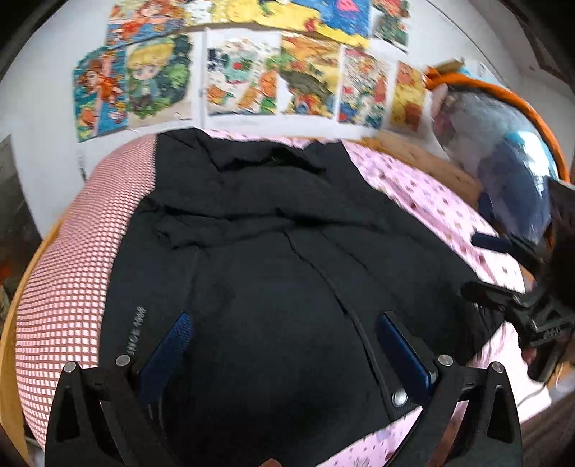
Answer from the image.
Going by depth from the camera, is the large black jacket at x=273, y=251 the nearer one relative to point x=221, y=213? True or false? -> true
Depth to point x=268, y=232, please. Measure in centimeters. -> 30.1
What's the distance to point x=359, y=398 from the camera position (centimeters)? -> 13.2
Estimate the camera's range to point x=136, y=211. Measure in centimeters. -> 28.3
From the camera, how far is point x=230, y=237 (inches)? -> 11.0
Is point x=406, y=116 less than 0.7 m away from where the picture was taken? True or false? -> false
